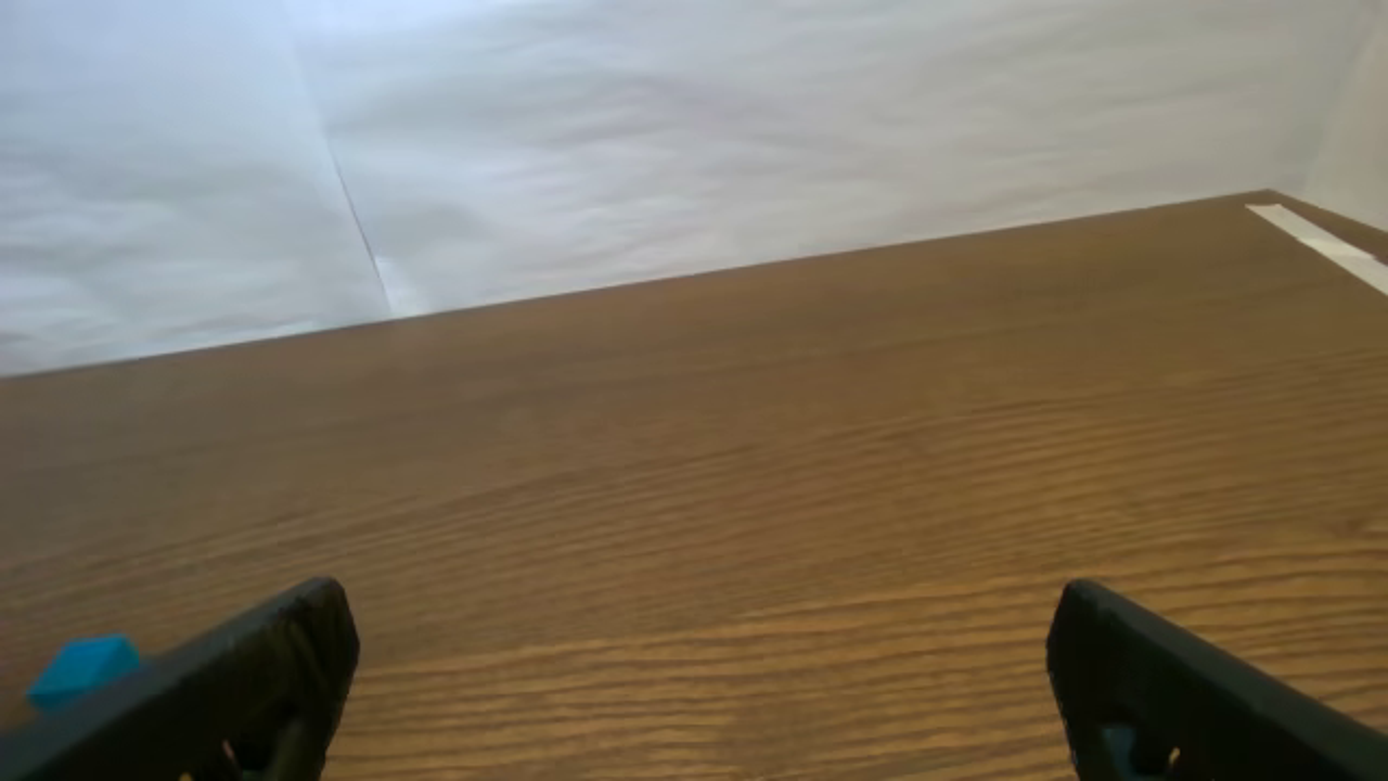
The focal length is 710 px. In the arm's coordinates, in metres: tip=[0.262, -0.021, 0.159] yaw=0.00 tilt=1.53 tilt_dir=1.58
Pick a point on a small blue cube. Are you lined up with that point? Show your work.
Small blue cube: at (94, 660)
Going straight down, the gripper lands: below the image
Offset right in the image ≈ -0.281 m
Offset up in the image ≈ 0.129 m
Image right, in the arm's axes = (cos(yaw), sin(yaw)) = (cos(0.00), sin(0.00)) = (1.000, 0.000)
Image up, in the arm's axes = (-sin(yaw), cos(yaw)) = (0.000, 1.000)
Move = offset right × image right + offset up × image up = -0.281 × (1.000, 0.000) + 0.129 × (0.000, 1.000) = (-0.281, 0.129) m
New position = tip + move = (0.262, -0.021) + (-0.281, 0.129) = (-0.019, 0.108) m
Distance to move = √((-0.281)² + 0.129²) = 0.309 m
Lined up (within 0.02 m)? 0.309 ≥ 0.02, so no
